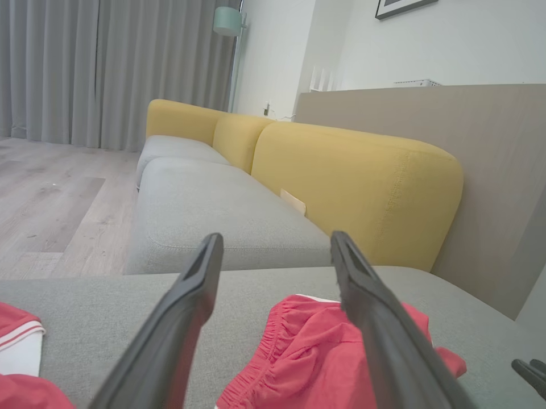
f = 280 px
* **the spot at (530,36) distance to camera:** 93 centimetres.
* **the spot at (207,84) distance to camera:** 347 centimetres.
* **the spot at (41,386) distance to camera:** 21 centimetres.
* **the spot at (161,48) distance to camera:** 317 centimetres.
* **the spot at (48,178) distance to camera:** 187 centimetres.
